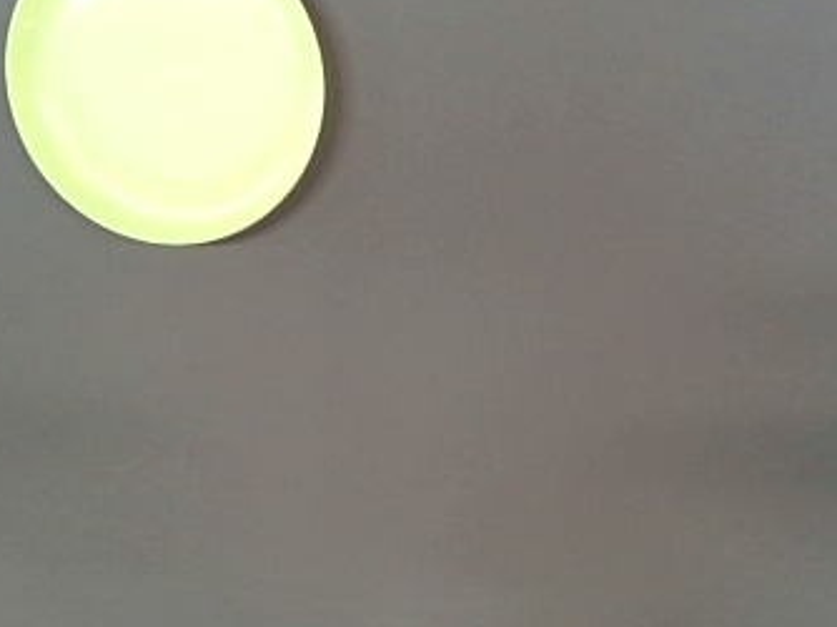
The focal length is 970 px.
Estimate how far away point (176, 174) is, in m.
0.578
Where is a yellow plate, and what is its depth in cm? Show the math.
Location: (161, 56)
Edge pixels: (6, 76), (322, 76)
Apparent size = 322 - 6 = 316 px
Physical size ≈ 18.3 cm
Distance = focal length × physical size / apparent size = 970 × 18.3 / 316 = 56.2 cm
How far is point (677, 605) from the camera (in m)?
0.641
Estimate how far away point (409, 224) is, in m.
0.583
